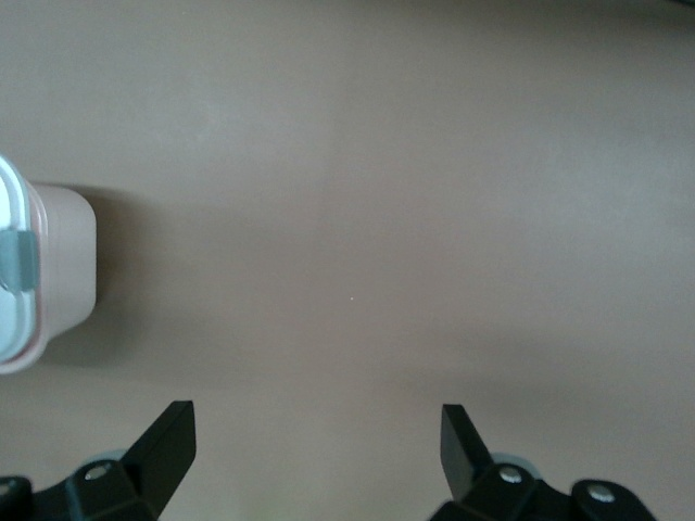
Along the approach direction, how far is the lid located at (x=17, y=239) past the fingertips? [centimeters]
Roughly 28cm.

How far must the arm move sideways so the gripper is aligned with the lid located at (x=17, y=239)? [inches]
Left: 13in.

